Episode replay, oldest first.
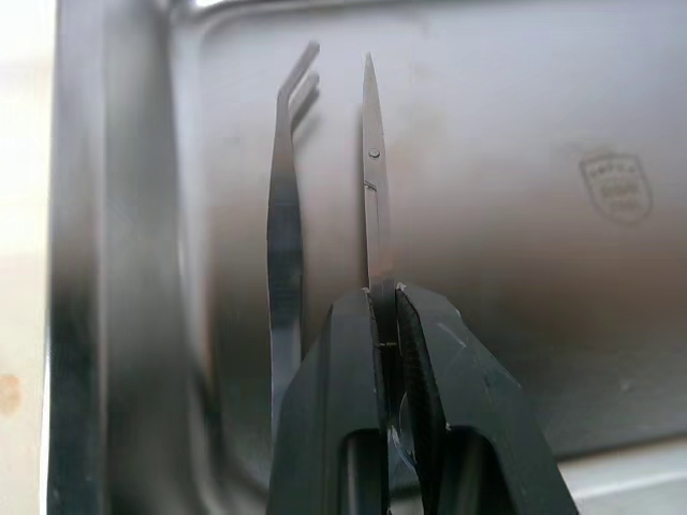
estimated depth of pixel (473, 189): 0.12 meters.
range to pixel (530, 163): 0.12 meters.
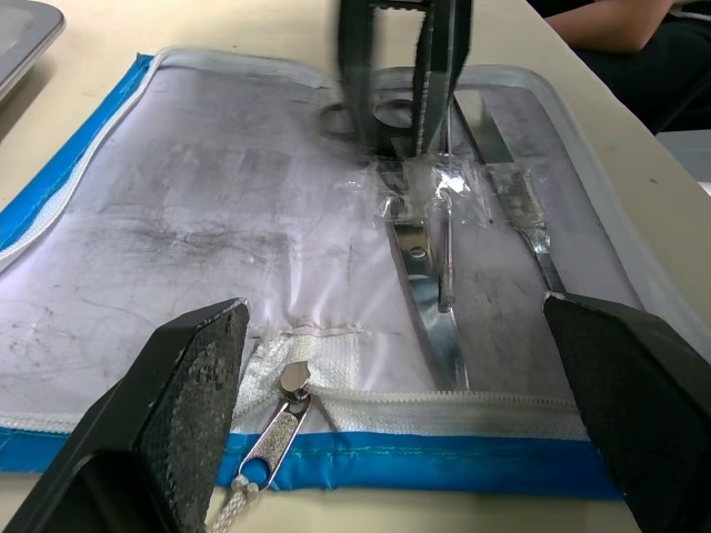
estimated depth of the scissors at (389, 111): 0.18 meters.
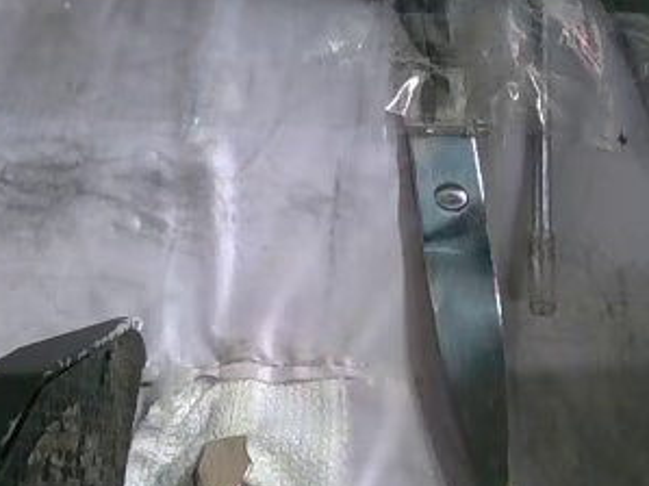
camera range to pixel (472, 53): 0.14 meters.
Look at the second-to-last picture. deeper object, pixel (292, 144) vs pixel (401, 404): Pixel (292, 144).
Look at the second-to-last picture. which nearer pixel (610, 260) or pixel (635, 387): Pixel (635, 387).
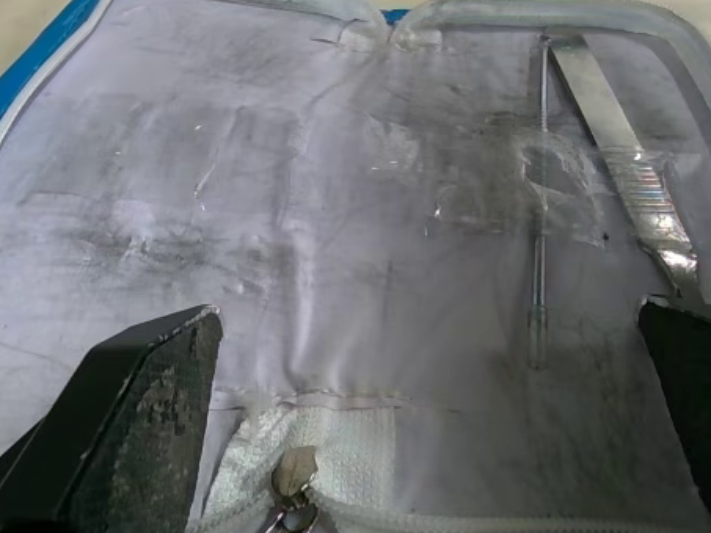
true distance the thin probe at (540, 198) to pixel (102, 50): 0.13 meters.
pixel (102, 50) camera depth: 0.17 meters.
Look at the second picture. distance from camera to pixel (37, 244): 0.12 meters.
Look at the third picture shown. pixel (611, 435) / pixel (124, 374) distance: 0.06 meters.
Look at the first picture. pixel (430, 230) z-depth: 0.11 meters.
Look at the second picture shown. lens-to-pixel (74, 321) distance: 0.11 meters.
